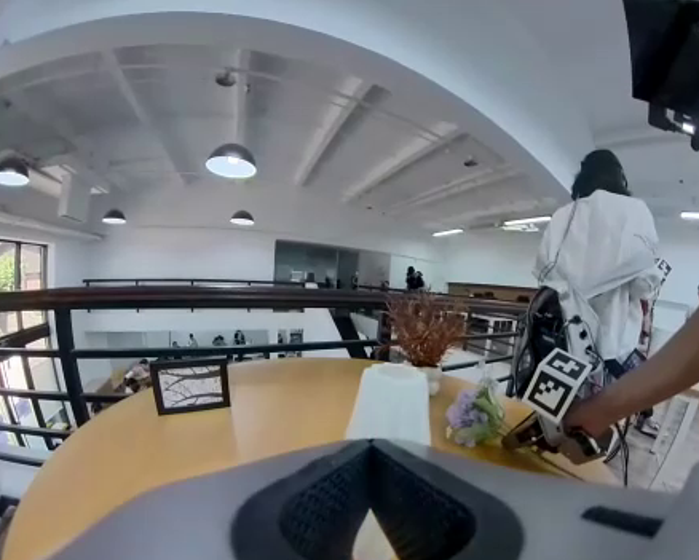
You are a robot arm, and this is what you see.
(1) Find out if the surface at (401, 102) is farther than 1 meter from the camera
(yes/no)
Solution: yes
